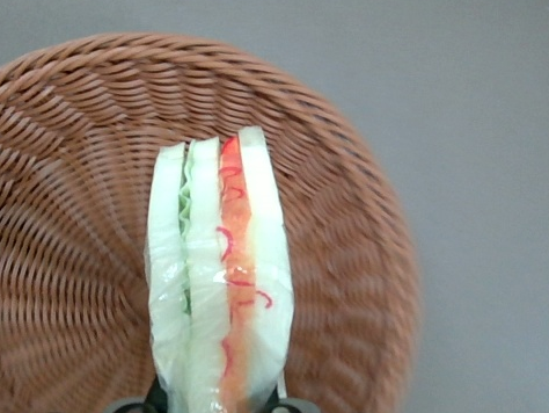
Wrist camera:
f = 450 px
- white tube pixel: Not in view
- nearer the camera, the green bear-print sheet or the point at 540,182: Green bear-print sheet not found
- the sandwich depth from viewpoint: 127 mm
